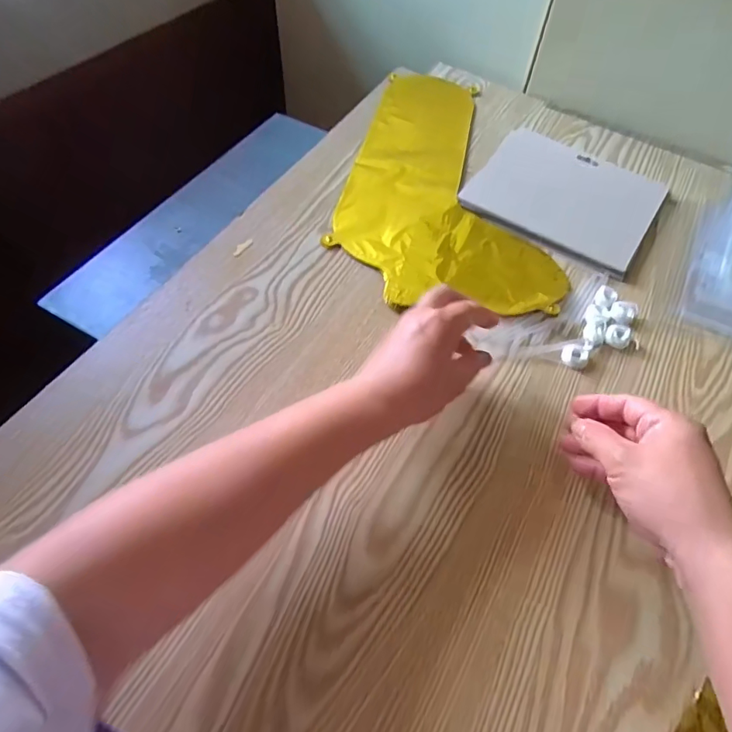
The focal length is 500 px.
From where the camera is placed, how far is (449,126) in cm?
64.3

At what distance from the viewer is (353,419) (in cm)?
30.1

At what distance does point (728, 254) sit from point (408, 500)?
0.465 m

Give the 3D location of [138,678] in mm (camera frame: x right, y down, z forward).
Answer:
(-139, 191, 303)

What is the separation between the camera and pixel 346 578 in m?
0.340

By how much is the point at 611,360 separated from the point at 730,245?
0.808 ft

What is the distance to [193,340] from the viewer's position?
1.473ft

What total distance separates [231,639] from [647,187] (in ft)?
2.047

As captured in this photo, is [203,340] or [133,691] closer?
[133,691]

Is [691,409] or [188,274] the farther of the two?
[188,274]

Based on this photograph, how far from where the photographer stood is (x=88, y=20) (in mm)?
927

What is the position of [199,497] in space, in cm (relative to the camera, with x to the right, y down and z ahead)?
(-8.5, 6.8, 25.5)

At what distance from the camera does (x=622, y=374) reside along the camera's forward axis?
446 mm

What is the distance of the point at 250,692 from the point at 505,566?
0.605 feet

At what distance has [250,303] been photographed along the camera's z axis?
473mm

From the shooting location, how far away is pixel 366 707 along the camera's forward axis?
0.985 feet

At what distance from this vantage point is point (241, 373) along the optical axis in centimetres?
43.2

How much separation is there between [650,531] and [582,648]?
106 mm

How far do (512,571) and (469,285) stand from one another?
0.883ft

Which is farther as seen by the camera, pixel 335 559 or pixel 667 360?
pixel 667 360

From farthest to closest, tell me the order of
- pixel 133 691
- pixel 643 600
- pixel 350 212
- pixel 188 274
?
pixel 350 212
pixel 188 274
pixel 643 600
pixel 133 691

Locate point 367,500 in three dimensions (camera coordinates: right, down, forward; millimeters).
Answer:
(1, 101, 372)

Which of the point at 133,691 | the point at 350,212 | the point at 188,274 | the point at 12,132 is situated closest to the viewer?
the point at 133,691
